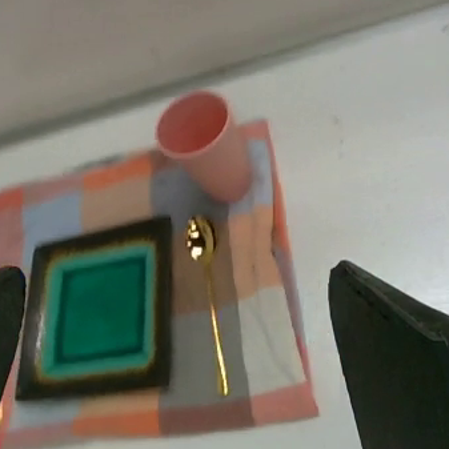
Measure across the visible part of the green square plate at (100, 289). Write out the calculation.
Real size ≈ 20.1 cm
Edge pixels: (93, 233), (93, 393)
Size in pixels = 393 - 233 = 160 px
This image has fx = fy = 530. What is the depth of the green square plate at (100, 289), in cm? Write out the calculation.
Distance from the camera = focal length · real size / size in pixels = 530 · 20.1 / 160 = 66.6 cm
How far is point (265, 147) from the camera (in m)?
0.649
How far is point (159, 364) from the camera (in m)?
0.565
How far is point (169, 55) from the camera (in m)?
0.752
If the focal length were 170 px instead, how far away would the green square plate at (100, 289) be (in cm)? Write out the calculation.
Distance from the camera = focal length · real size / size in pixels = 170 · 20.1 / 160 = 21.4 cm
